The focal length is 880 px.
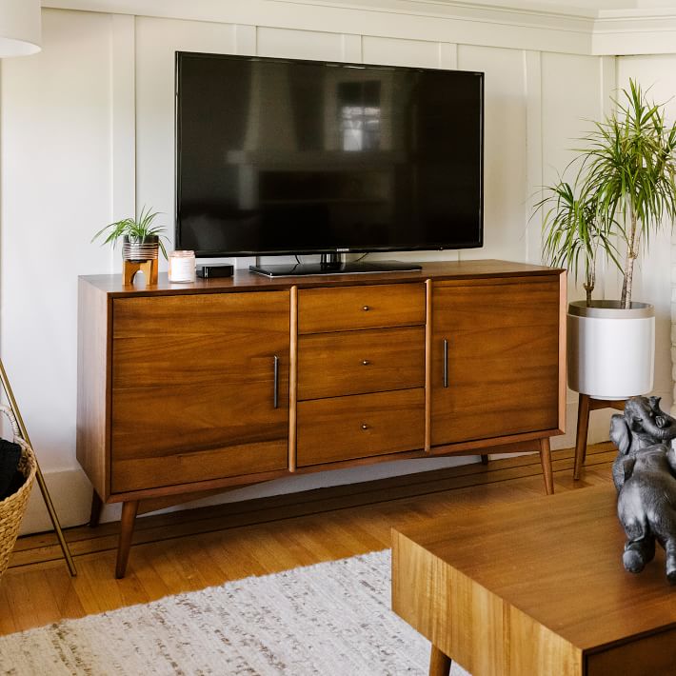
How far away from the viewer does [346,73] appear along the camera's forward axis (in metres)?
2.93

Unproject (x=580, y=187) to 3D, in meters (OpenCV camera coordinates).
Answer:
(1.04, -0.65, 3.78)

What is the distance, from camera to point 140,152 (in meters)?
2.90

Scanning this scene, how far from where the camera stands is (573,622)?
138 centimetres

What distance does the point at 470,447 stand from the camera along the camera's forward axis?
3.00 metres

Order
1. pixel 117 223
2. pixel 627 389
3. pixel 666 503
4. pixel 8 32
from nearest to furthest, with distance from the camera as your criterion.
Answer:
pixel 666 503, pixel 8 32, pixel 117 223, pixel 627 389

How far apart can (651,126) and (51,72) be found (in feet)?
8.08

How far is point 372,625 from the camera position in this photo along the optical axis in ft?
7.32

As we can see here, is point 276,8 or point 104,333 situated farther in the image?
point 276,8

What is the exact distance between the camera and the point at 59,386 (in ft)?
9.39

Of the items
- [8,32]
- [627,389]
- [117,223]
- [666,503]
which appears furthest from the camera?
[627,389]

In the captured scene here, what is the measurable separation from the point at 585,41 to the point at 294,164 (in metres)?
1.60

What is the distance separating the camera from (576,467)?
345cm

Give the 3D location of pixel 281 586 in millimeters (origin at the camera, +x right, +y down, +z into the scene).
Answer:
(-158, 694, 2447)

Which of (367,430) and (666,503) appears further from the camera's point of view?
(367,430)

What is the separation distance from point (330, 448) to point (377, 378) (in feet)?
0.89

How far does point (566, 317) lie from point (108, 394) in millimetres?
1622

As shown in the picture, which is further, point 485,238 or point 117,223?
point 485,238

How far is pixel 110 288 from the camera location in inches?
97.4

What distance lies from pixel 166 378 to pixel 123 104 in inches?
37.5

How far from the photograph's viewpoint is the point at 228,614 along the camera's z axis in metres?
2.28

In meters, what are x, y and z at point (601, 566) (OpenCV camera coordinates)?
(0.48, 0.41, 1.59)

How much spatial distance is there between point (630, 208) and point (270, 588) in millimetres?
2187
